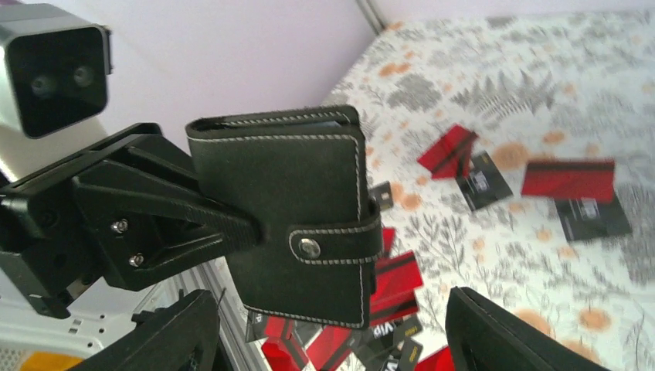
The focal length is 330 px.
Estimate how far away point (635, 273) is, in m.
0.30
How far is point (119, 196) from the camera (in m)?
0.14
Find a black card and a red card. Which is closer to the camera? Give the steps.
Black card: at (592, 220), depth ~ 34.6 cm
Red card: at (558, 179), depth ~ 38.9 cm
Compare the depths: 34.6 < 38.9
Closer to the camera: black card
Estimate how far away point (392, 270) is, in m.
0.45
